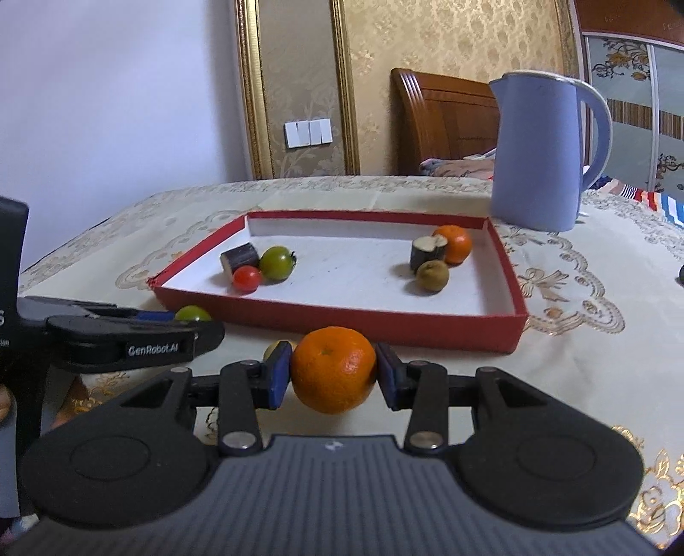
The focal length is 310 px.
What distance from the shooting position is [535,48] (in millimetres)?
1517

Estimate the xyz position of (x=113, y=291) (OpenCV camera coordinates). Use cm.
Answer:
(-27.7, 2.5, 33.5)

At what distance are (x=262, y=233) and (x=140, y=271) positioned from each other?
181 mm

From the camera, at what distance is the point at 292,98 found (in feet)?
3.23

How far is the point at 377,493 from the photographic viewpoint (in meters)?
0.04

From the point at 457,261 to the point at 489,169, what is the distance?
3.264ft

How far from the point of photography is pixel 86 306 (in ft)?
0.62

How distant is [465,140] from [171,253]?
4.563ft

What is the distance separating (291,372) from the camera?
0.414 ft

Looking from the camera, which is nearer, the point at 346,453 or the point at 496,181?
the point at 346,453

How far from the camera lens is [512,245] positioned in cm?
34.8

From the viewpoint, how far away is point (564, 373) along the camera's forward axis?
169mm

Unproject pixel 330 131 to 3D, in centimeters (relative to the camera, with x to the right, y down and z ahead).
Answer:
(-0.8, -51.3, 109.4)

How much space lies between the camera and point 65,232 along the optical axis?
81.4 centimetres

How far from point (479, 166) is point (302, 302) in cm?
113.0

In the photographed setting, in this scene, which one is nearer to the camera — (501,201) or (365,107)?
(501,201)

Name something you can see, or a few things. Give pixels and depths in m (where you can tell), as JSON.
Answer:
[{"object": "red box", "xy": [342, 321]}, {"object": "orange mandarin", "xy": [333, 374], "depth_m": 0.117}]
